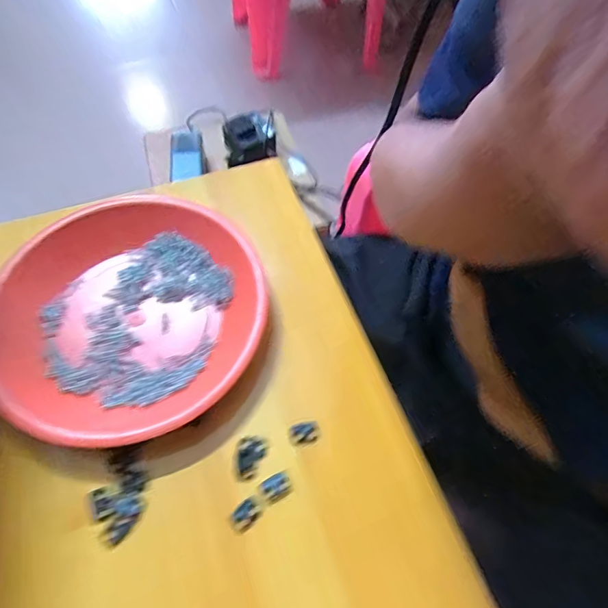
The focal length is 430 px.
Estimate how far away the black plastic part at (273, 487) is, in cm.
27.2
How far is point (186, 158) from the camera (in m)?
0.72
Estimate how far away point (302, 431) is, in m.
0.29
